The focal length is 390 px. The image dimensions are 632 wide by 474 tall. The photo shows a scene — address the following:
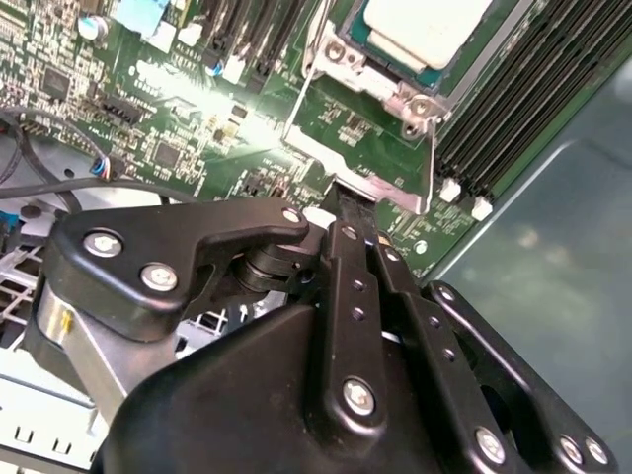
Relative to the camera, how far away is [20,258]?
209 mm

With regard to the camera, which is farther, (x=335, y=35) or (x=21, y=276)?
(x=21, y=276)

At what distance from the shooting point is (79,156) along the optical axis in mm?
215

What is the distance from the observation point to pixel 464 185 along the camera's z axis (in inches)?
7.67

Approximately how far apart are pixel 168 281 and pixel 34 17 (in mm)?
173

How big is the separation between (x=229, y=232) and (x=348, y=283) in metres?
0.03

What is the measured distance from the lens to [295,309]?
0.09m

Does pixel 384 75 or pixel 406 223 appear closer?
pixel 384 75

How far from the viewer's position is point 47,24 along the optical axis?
17.1cm

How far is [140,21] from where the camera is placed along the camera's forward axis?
162 millimetres

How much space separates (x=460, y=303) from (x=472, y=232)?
11.2 centimetres

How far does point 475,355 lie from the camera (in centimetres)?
10.5

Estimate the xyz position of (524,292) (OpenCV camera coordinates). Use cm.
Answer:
(9.8, 2.7, 18.1)

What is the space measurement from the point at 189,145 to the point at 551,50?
0.570ft

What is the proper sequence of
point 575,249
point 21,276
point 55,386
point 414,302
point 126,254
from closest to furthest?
point 126,254 → point 414,302 → point 575,249 → point 55,386 → point 21,276

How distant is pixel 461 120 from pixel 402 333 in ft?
0.43

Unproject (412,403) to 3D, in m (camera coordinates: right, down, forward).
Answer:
(0.019, 0.033, 0.077)

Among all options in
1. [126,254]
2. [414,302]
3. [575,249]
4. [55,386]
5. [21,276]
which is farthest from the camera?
[21,276]

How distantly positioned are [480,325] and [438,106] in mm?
111

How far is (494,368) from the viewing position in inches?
3.96

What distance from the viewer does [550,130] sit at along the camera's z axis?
0.618ft

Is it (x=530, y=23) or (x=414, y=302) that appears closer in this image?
(x=414, y=302)

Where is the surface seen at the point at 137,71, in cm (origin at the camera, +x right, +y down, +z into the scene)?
(-8.2, -7.6, 18.1)
